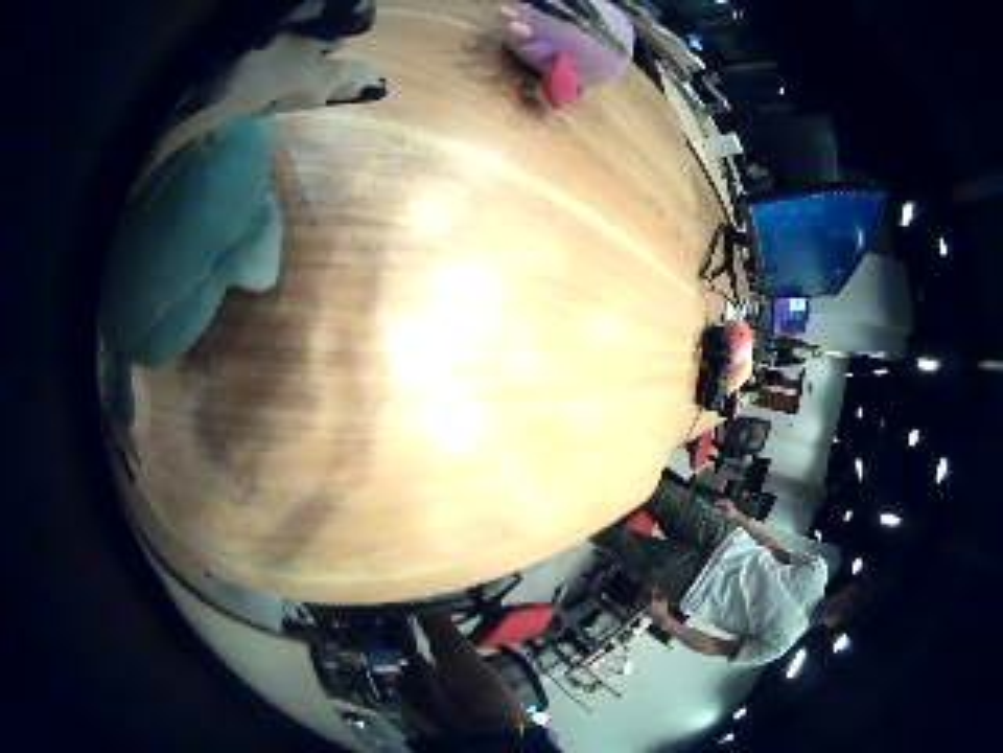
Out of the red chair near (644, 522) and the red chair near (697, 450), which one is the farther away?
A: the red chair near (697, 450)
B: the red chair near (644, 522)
A
